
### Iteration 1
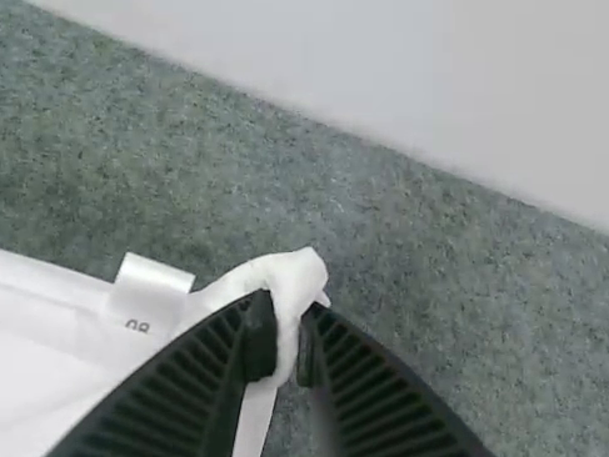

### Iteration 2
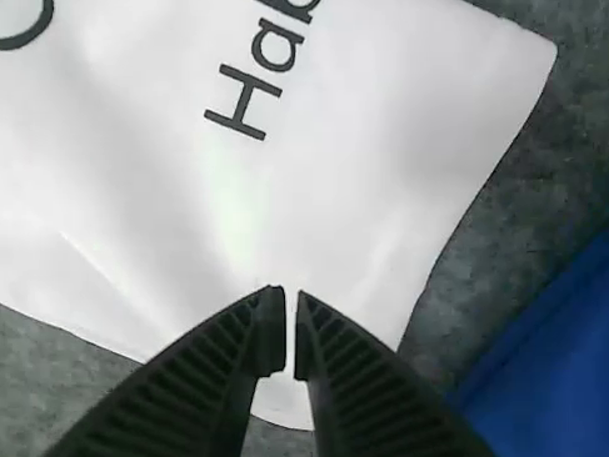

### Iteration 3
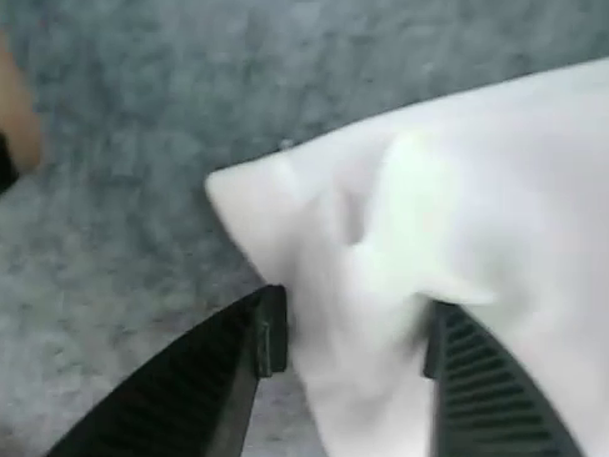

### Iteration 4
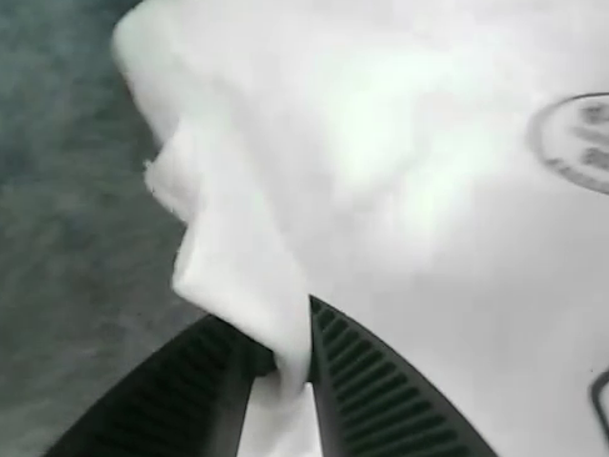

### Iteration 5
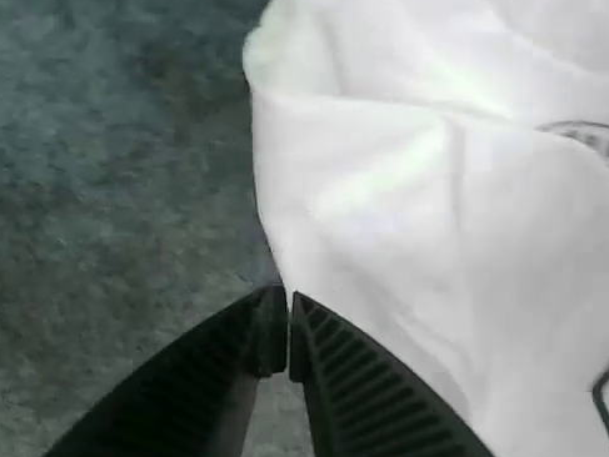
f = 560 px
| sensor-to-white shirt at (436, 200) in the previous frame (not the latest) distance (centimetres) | 13.7 |
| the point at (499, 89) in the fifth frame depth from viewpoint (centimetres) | 12.9 |
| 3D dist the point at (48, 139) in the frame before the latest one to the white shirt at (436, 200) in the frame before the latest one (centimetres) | 9.7 |
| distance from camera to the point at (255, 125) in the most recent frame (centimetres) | 13.8 |
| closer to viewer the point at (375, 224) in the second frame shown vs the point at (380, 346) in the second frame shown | point at (380, 346) in the second frame shown |
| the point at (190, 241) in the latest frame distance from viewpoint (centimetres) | 16.5 |
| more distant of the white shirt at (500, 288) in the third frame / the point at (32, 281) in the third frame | point at (32, 281) in the third frame |
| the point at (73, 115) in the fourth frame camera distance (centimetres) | 13.9 |
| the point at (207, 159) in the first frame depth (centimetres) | 26.9 |
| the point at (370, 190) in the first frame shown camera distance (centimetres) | 29.2 |
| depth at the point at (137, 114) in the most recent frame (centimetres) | 14.8 |
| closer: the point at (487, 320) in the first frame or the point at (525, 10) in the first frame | point at (525, 10) in the first frame |
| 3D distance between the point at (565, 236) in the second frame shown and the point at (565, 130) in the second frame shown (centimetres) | 3.6 |
